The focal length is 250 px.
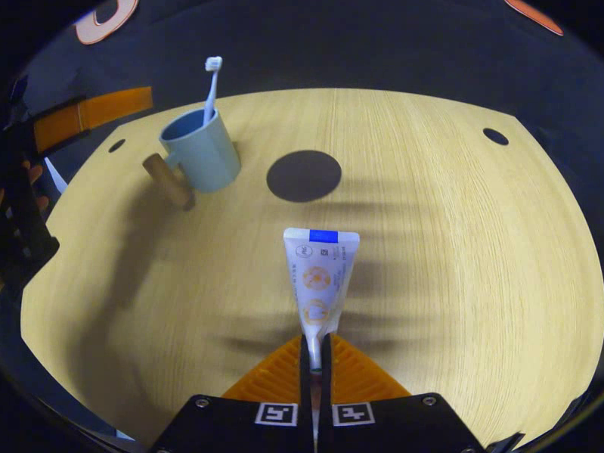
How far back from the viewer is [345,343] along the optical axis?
0.413 ft

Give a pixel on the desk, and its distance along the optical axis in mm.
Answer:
[469, 260], 211 mm

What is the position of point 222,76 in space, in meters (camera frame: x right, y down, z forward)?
(-0.178, -0.377, 0.417)

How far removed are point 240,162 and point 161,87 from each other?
40.1cm

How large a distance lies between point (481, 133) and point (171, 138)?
514mm

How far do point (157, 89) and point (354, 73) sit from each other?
1.545ft

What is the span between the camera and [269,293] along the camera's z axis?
225 millimetres

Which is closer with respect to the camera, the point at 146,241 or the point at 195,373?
the point at 195,373

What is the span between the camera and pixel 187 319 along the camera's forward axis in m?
0.219

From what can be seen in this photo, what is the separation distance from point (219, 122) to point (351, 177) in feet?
0.597

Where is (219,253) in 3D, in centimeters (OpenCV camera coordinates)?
(-9.3, 3.4, 26.0)

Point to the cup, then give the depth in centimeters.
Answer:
(202, 150), 25.8 centimeters

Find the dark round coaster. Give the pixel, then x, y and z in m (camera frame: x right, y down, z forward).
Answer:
(305,175), at (0.004, -0.075, 0.309)

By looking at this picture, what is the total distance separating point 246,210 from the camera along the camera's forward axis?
289 mm

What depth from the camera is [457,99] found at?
37.7 cm

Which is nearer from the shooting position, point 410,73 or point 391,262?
point 391,262

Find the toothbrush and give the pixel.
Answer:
(211, 88)

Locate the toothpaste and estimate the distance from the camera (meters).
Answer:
[319,279], 0.138 meters

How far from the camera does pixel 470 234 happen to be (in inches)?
8.98

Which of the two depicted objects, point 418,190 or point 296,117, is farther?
point 296,117

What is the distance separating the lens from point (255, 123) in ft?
1.342

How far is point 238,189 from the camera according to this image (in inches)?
12.31
